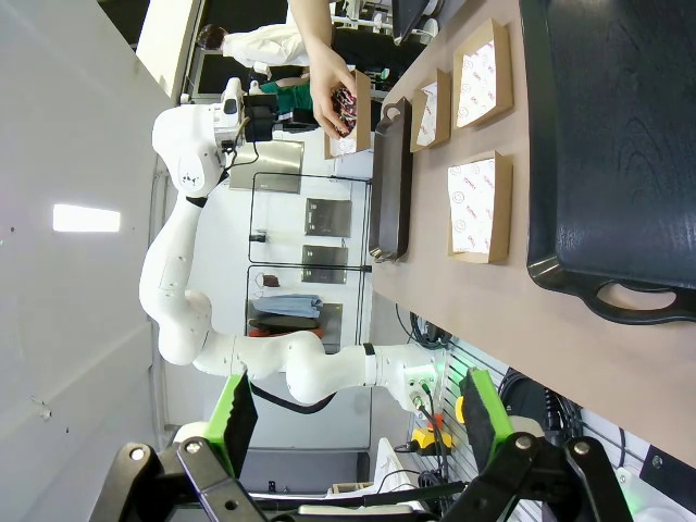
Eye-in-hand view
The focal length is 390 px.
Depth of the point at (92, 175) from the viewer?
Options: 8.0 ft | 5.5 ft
8.0 ft
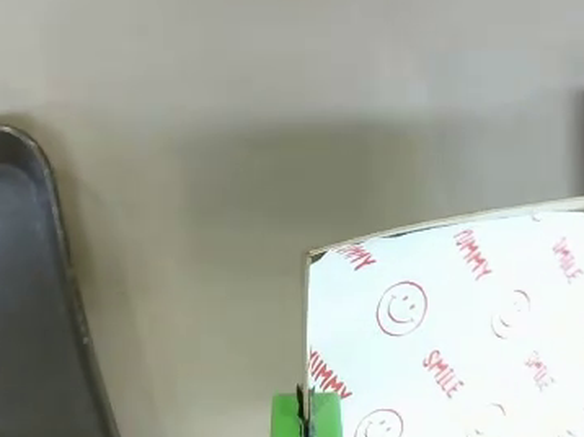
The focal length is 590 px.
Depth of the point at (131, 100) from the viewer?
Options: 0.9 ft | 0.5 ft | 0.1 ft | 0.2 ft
0.9 ft
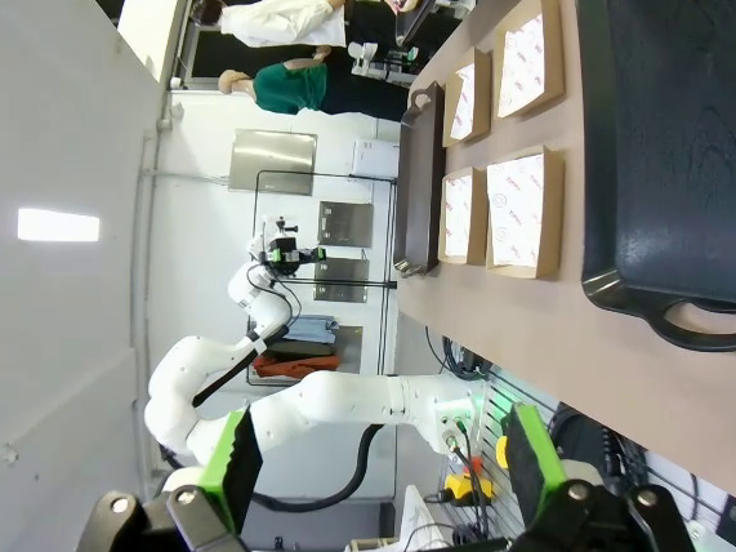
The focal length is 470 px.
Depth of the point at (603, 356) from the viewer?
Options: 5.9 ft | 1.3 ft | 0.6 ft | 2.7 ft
1.3 ft
